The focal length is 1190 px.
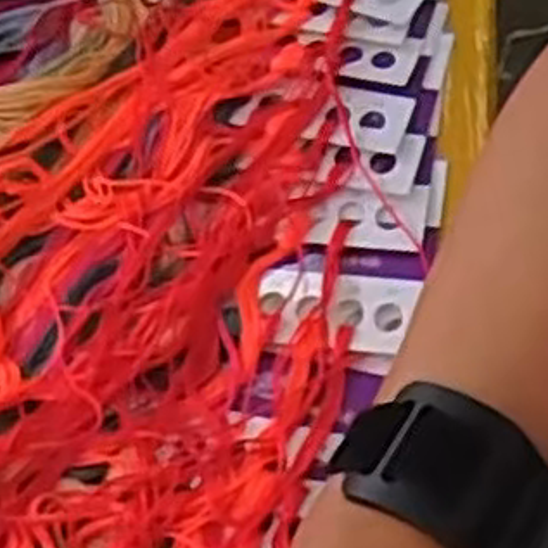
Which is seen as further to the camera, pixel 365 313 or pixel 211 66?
pixel 211 66

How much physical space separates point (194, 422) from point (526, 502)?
0.429 ft

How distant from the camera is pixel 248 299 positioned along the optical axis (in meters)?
0.408

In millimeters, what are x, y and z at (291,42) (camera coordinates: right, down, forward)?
(7, -93, 472)

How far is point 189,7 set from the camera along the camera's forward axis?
466 millimetres

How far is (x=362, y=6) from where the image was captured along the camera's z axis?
18.65 inches

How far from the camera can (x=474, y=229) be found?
12.85 inches

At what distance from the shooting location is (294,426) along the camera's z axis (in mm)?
380

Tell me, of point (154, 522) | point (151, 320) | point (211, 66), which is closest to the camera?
point (154, 522)

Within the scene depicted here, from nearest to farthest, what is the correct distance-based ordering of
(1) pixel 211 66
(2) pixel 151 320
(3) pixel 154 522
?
(3) pixel 154 522
(2) pixel 151 320
(1) pixel 211 66

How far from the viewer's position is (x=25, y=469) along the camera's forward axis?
1.203 ft

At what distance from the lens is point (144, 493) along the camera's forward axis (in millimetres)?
363

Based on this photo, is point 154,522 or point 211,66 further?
point 211,66

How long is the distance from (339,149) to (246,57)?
57 mm

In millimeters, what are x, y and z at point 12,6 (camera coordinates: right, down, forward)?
(-106, -109, 485)

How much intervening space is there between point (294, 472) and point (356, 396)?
1.28 inches

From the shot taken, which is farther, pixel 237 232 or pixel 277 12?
pixel 277 12

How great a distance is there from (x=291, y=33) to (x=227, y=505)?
0.656 ft

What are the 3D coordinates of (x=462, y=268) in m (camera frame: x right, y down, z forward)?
(0.051, -0.001, 0.321)

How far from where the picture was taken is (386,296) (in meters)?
0.403

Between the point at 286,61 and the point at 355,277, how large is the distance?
0.103m

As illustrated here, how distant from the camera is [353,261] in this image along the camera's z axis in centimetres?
41.2

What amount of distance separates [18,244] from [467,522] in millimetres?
208
